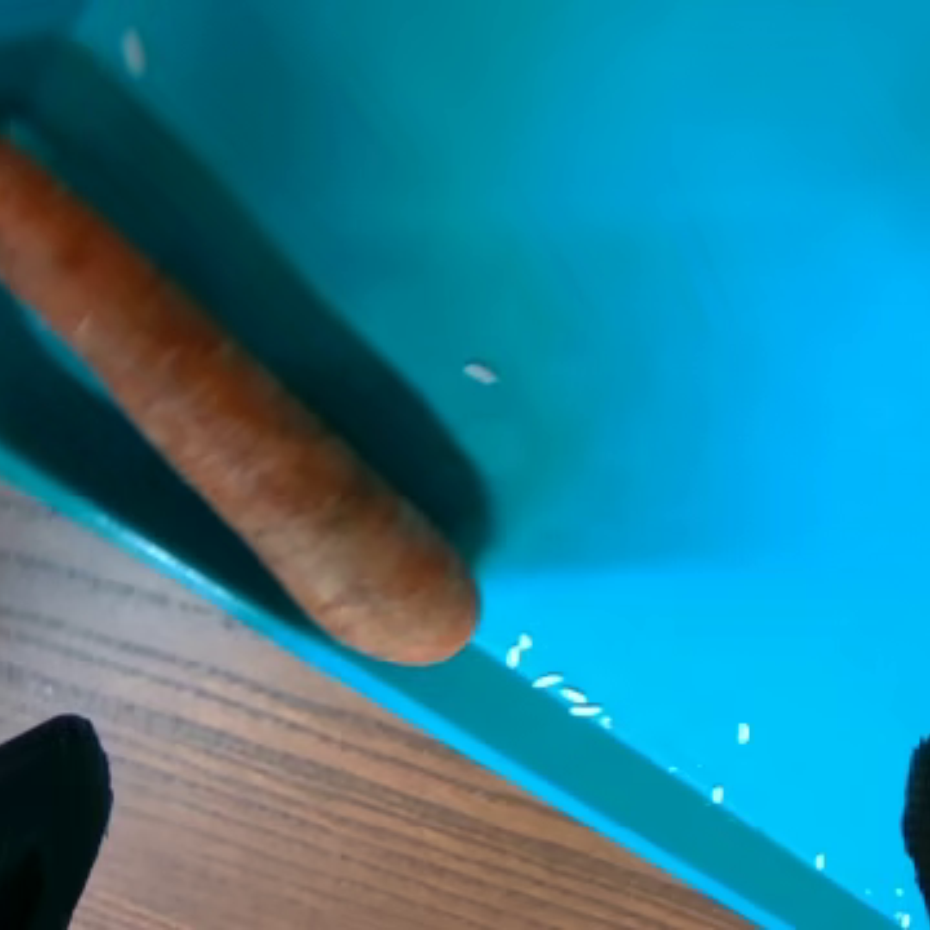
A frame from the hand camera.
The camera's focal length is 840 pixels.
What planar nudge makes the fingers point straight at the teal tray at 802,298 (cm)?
5.5 right and 3.2 up
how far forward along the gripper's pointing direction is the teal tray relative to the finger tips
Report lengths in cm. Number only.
8.3
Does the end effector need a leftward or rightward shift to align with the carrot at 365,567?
left
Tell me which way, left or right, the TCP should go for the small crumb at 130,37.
left
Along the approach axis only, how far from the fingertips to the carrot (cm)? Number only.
4.9
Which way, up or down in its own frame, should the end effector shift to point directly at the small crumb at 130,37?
up
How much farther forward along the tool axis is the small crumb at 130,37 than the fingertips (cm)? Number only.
6.7
